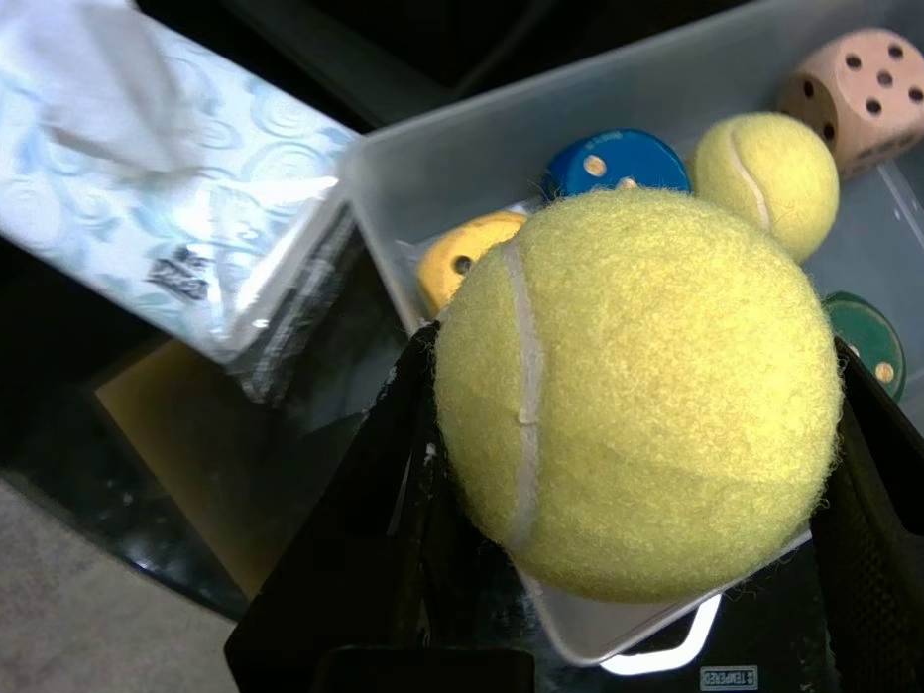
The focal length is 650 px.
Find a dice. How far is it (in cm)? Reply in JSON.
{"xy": [860, 85], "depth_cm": 26.2}
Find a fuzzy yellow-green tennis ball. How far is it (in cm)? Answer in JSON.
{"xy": [762, 167], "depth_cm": 24.0}
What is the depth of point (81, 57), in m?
0.215
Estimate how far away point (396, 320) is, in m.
0.275
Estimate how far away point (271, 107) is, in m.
0.261
